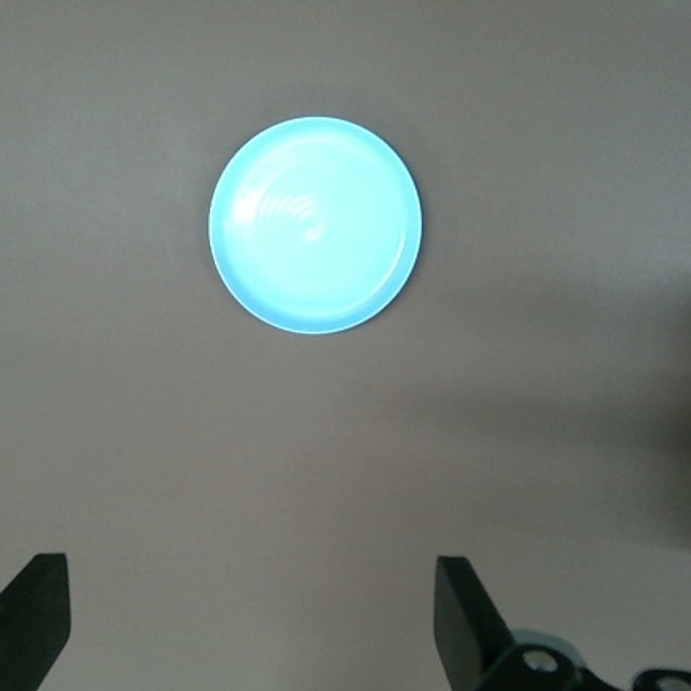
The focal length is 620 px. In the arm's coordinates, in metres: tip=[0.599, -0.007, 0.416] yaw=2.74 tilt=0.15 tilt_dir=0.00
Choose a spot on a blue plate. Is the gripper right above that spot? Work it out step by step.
Blue plate: pixel (316, 225)
Spot straight below the gripper: (341, 357)
Error right in the image ≈ -0.020 m
Error up in the image ≈ 0.120 m
Image right, in the arm's axes = (cos(yaw), sin(yaw)) = (cos(2.74), sin(2.74)) = (-0.920, 0.391)
Image up, in the arm's axes = (-sin(yaw), cos(yaw)) = (-0.391, -0.920)
Move = error right · image right + error up · image up = -0.020 · (-0.920, 0.391) + 0.120 · (-0.391, -0.920) = (-0.029, -0.118) m
Target = tip + move = (0.599, -0.007) + (-0.029, -0.118) = (0.570, -0.125) m
Distance to move = √((-0.029)² + (-0.118)²) = 0.122 m
Lined up (within 0.02 m)? 0.122 ≥ 0.02, so no
